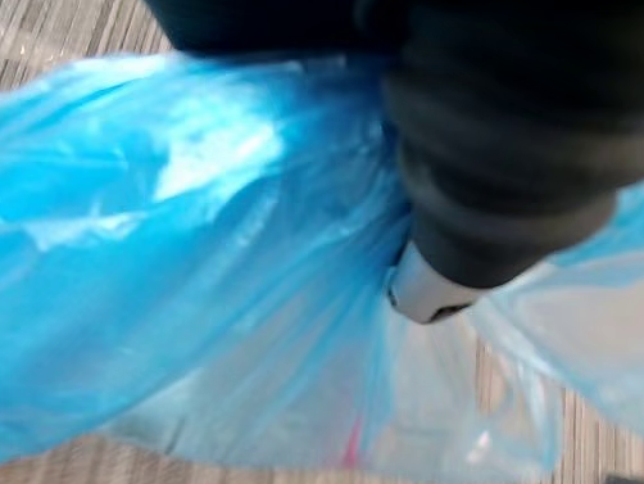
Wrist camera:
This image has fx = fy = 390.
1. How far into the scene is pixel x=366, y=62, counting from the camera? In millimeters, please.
Approximately 78 mm
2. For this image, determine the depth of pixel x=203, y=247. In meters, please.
Approximately 0.096 m
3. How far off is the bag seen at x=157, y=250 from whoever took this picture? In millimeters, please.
Approximately 97 mm
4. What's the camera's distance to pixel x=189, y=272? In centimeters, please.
Approximately 9.9 cm
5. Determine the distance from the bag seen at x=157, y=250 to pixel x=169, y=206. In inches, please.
Approximately 0.5 in
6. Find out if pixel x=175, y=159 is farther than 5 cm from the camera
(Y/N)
Y
